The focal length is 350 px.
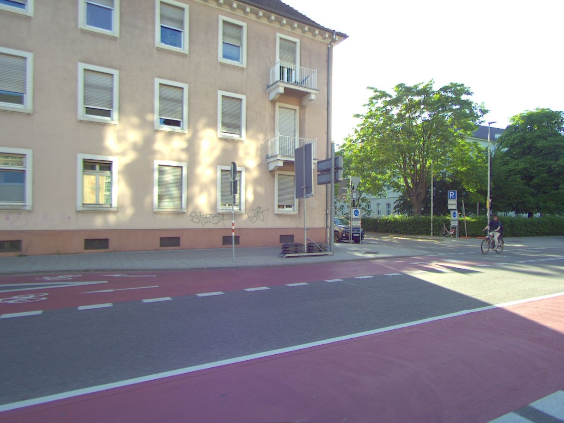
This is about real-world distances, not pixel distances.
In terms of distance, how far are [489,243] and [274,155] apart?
1047cm

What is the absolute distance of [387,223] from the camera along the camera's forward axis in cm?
3486

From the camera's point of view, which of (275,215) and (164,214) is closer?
(164,214)

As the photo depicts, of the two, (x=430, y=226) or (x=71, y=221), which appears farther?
(x=430, y=226)

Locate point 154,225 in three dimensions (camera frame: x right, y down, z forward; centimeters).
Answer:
(-546, 57, 1492)

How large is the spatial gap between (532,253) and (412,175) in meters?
19.7

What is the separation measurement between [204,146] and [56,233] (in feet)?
22.2

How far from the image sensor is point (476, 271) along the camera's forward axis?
897 cm

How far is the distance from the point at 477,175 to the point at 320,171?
64.9 ft

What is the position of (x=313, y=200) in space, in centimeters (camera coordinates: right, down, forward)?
(175, -59, 1896)

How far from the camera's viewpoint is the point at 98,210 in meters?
13.9

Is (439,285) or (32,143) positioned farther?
(32,143)

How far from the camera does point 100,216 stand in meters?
14.0

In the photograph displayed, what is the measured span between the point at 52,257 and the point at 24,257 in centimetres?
85

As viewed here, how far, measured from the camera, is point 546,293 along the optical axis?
6.35 metres

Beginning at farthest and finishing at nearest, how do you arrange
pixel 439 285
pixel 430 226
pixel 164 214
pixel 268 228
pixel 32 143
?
pixel 430 226, pixel 268 228, pixel 164 214, pixel 32 143, pixel 439 285

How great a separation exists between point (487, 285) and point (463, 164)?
25.0 meters

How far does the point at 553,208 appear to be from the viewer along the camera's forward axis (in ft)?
114

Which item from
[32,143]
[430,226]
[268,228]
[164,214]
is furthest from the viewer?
[430,226]

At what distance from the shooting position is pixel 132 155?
47.6ft

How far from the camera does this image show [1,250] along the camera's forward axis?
12.4 meters

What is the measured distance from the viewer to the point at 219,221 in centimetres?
1632

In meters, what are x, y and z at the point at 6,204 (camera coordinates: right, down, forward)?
(-9.76, -0.22, 12.47)
